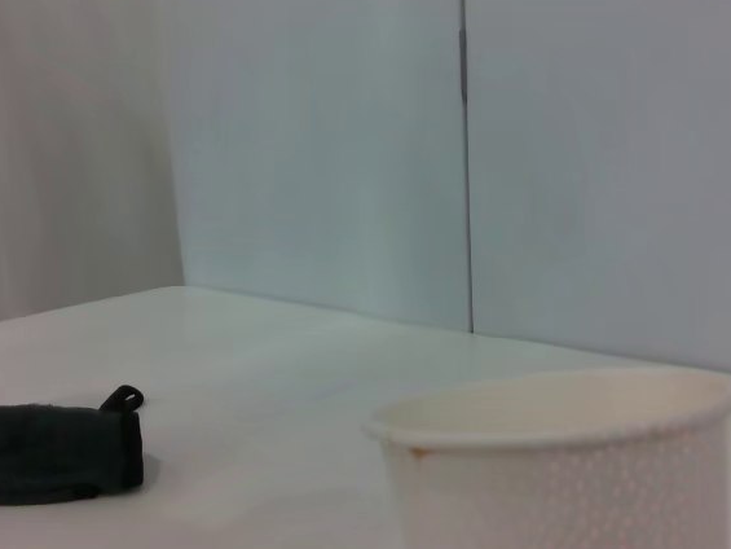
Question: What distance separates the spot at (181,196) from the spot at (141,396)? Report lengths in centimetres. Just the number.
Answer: 38.5

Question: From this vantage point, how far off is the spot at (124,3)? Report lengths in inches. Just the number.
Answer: 40.8

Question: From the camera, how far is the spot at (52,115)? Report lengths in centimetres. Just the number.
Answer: 117.2

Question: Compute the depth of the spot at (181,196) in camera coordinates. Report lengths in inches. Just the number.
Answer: 32.9

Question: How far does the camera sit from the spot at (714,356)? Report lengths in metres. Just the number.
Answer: 0.482

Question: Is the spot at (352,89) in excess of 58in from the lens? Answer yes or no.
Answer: No.

